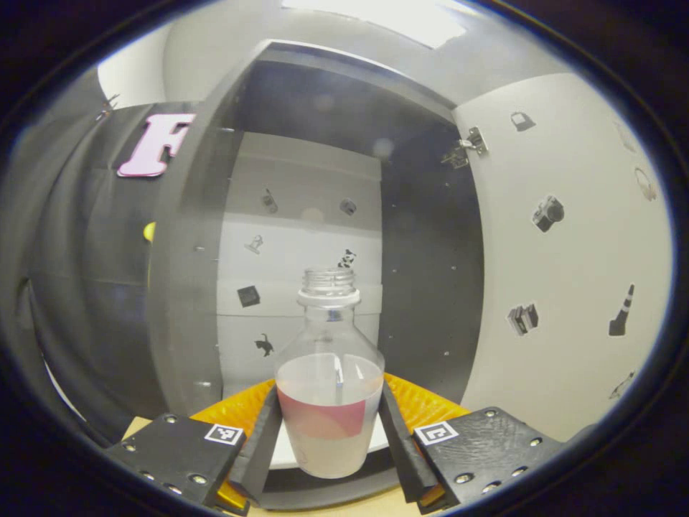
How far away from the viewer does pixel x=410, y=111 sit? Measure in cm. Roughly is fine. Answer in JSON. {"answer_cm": 32}
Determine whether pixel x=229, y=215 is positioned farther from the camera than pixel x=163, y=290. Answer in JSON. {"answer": true}
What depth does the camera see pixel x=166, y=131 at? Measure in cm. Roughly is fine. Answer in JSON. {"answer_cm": 54}
